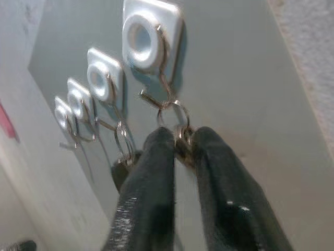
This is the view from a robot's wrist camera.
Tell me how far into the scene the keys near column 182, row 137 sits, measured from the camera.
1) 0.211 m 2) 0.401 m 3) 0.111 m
3) 0.111 m

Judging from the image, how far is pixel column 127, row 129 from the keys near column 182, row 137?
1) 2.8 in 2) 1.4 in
1) 2.8 in

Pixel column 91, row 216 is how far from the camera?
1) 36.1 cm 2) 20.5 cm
1) 36.1 cm

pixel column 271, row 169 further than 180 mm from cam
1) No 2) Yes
1) No

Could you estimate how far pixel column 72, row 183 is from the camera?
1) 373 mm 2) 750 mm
1) 373 mm

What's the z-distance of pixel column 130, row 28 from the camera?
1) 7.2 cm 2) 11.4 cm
2) 11.4 cm

